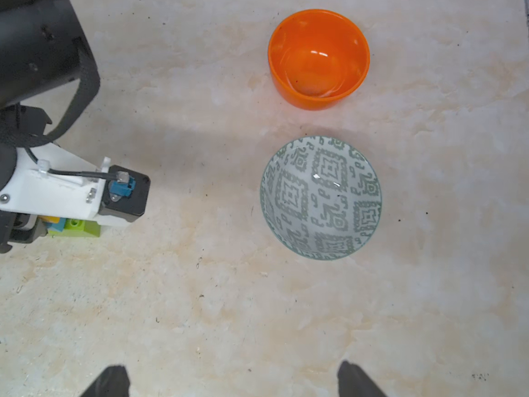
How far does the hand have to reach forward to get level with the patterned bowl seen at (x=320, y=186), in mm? 237 mm
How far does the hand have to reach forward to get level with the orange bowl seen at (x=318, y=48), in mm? 332 mm
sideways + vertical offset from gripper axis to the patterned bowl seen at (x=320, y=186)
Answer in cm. 8.9 cm right, then 5.0 cm down
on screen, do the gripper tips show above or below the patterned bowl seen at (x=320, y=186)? below
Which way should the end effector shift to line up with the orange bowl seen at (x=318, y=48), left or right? right
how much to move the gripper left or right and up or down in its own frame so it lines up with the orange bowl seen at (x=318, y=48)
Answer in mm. 94 mm right, then 71 mm up
